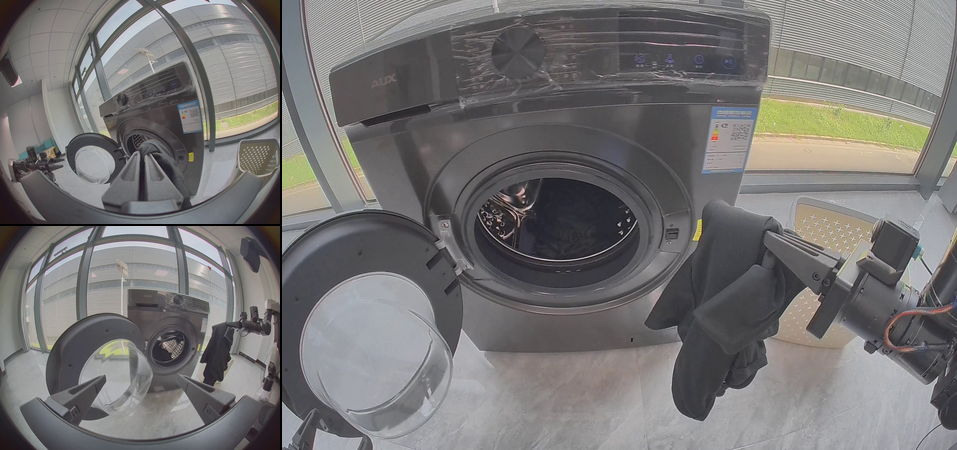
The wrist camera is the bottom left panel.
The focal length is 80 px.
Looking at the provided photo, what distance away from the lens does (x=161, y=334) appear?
18.03 inches

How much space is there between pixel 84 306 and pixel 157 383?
1.325 m

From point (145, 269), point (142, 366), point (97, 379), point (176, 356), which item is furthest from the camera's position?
point (145, 269)

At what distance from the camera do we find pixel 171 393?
601 millimetres

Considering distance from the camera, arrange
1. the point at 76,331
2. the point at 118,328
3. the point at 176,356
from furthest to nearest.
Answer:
the point at 176,356, the point at 118,328, the point at 76,331

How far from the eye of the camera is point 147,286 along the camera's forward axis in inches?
36.99

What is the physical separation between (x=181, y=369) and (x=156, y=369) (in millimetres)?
220

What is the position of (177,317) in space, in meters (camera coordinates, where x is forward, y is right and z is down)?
(0.432, 0.237, -0.124)

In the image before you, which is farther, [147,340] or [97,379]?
[147,340]

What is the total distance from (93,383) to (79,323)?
0.150 m

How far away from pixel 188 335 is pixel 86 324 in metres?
0.567

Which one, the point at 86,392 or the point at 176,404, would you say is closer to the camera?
the point at 86,392

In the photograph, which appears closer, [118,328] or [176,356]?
[118,328]

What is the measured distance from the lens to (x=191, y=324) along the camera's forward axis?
1.480 ft

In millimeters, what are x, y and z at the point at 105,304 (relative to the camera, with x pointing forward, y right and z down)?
(991, -503, -478)

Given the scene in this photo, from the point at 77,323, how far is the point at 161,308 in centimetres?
39.3

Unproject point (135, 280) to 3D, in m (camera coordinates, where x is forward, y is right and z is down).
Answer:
(0.905, -0.059, -0.806)

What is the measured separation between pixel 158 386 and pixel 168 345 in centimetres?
39.4

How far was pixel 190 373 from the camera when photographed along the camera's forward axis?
585 millimetres

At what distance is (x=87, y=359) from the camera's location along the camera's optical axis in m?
0.164

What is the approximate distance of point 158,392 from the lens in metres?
0.624

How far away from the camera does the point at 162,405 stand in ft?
1.637

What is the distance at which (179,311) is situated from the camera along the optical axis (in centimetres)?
41.3
